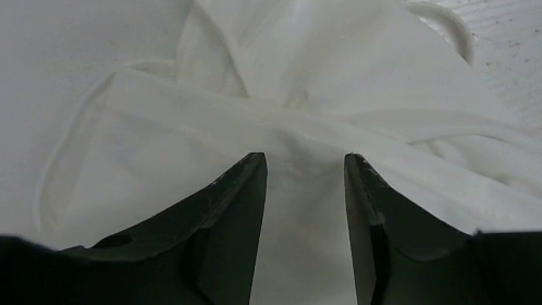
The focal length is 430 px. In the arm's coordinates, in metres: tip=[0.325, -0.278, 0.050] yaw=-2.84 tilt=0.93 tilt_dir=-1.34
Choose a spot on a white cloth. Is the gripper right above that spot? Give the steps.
White cloth: pixel (304, 66)
Spot straight below the gripper: (300, 161)
Offset right in the image ≈ 0.002 m
Offset up in the image ≈ 0.039 m
Image right, in the arm's axes = (cos(yaw), sin(yaw)) = (cos(-2.84), sin(-2.84)) = (-0.955, -0.297)
Image up, in the arm's axes = (-sin(yaw), cos(yaw)) = (0.297, -0.955)
Move = offset right × image right + offset up × image up = 0.002 × (-0.955, -0.297) + 0.039 × (0.297, -0.955) = (0.010, -0.038) m
Target = tip + move = (0.325, -0.278) + (0.010, -0.038) = (0.335, -0.316) m
Length of the move = √(0.010² + (-0.038)²) = 0.039 m
Lined up (within 0.02 m)? 0.039 ≥ 0.02, so no
